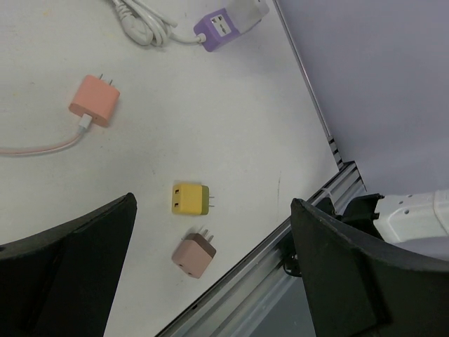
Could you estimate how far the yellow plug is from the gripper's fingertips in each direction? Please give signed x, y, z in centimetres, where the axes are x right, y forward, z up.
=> (-3.7, 22.0, -1.8)
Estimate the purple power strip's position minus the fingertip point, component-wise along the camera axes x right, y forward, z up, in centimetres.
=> (-0.4, 30.9, 25.9)
